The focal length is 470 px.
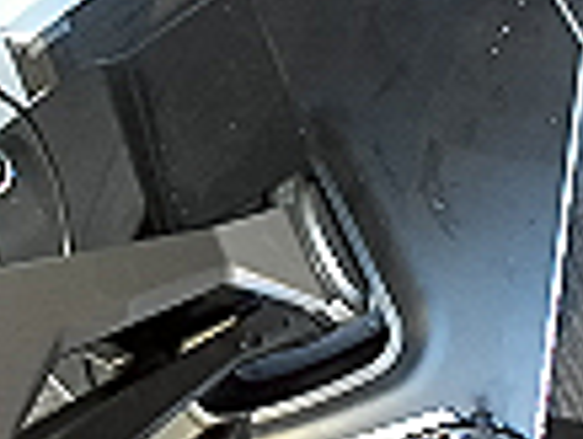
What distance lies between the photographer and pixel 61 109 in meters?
0.547

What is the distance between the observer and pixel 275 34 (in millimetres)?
447

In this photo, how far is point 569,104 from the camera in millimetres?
349

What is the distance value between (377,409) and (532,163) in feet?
0.785

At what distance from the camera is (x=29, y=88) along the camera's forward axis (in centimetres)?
87.3

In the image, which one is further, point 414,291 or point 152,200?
point 152,200

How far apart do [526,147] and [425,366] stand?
196mm

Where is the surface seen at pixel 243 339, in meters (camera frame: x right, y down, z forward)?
(-0.027, 0.068, 0.267)

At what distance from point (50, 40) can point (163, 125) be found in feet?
1.572

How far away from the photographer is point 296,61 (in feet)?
1.434

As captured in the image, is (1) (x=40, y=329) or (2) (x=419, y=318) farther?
(2) (x=419, y=318)

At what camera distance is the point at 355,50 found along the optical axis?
16.36 inches

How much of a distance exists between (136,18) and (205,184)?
45.7 cm

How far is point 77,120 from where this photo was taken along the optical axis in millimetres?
538

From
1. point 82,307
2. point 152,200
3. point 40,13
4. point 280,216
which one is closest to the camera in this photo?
point 82,307

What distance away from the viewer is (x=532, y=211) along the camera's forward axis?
0.357 meters

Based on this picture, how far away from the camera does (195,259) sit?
0.241 metres

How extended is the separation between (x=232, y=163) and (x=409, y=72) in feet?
0.653

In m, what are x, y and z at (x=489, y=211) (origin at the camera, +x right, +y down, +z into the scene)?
(0.161, -0.007, 0.369)

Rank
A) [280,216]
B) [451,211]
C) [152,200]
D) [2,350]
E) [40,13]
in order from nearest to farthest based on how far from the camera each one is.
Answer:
[2,350] → [280,216] → [451,211] → [152,200] → [40,13]

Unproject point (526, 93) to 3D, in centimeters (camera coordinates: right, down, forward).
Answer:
(18.9, -10.1, 36.0)

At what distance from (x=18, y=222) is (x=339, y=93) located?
40.3 cm

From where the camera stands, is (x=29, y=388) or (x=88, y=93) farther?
(x=88, y=93)
